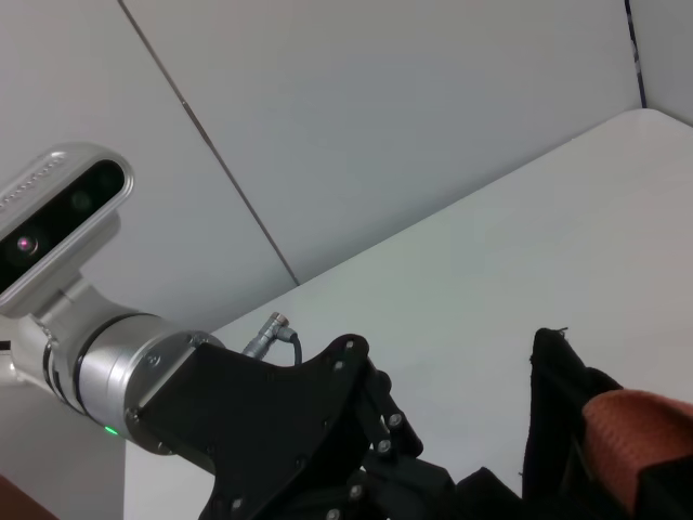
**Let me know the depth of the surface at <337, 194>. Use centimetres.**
Roughly 64.8 cm

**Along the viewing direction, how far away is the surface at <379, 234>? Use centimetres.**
Roughly 68.9 cm

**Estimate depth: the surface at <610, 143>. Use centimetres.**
Roughly 65.9 cm

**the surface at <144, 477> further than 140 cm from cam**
No

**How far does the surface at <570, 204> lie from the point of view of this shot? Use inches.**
Roughly 24.1 in

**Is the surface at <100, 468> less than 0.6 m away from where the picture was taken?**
No

